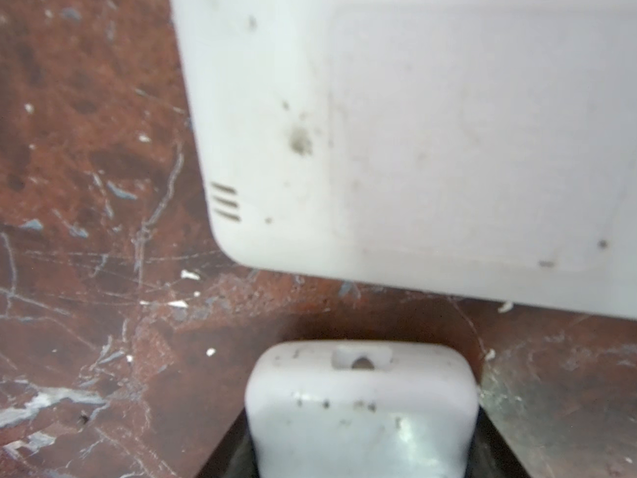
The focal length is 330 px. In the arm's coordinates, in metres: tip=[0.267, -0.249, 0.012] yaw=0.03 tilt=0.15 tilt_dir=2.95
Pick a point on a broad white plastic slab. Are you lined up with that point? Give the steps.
Broad white plastic slab: at (360, 437)
Spot straight below the gripper: (365, 425)
Error right in the picture ≈ 0.001 m
Error up in the picture ≈ 0.015 m (measured in the arm's xy plane; from this camera angle, the point appears below the landing spot)
Picture right, in the arm's axes = (cos(yaw), sin(yaw)) = (cos(0.03), sin(0.03)) = (1.000, 0.030)
Picture up, in the arm's axes = (-sin(yaw), cos(yaw)) = (-0.030, 1.000)
Move = error right × picture right + error up × picture up = 0.001 × (1.000, 0.030) + 0.015 × (-0.030, 1.000) = (0.001, 0.015) m
Goal = tip + move = (0.267, -0.249) + (0.001, 0.015) = (0.268, -0.234) m
Distance to move = √(0.001² + 0.015²) = 0.015 m
Lined up (within 0.02 m)? 0.015 < 0.02, so yes
